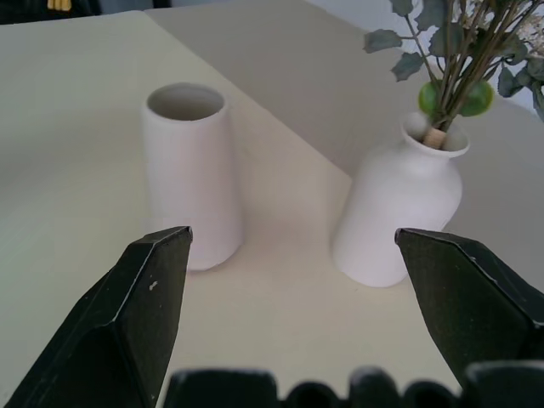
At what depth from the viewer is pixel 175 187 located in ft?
0.747

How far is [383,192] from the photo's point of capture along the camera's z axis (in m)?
0.242

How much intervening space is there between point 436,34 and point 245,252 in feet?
0.732

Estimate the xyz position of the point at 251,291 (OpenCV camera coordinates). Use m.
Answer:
(-0.015, 0.075, 0.285)

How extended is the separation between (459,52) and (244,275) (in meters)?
0.227

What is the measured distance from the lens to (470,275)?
7.0 cm

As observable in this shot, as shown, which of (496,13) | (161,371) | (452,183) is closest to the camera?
(161,371)

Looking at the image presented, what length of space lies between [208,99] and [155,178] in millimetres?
67

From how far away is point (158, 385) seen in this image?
70 mm

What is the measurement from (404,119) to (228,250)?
16.8 centimetres

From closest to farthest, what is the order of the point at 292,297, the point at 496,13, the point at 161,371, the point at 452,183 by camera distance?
the point at 161,371, the point at 496,13, the point at 452,183, the point at 292,297

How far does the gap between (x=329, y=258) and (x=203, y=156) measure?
168 mm

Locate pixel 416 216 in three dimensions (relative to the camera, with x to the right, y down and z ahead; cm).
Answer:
(10.4, 0.9, 23.5)

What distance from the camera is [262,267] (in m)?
0.304

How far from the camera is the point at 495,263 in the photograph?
7.0 centimetres

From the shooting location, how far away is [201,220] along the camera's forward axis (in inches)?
9.69

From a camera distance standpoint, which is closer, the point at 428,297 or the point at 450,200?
the point at 428,297

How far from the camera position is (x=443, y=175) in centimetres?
22.4

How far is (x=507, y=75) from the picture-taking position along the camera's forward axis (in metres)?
0.207

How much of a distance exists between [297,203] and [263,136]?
0.126m

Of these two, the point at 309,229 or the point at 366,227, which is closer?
the point at 366,227

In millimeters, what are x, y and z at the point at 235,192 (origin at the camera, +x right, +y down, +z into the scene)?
(-25, -8, 256)

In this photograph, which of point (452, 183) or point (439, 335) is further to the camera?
point (452, 183)
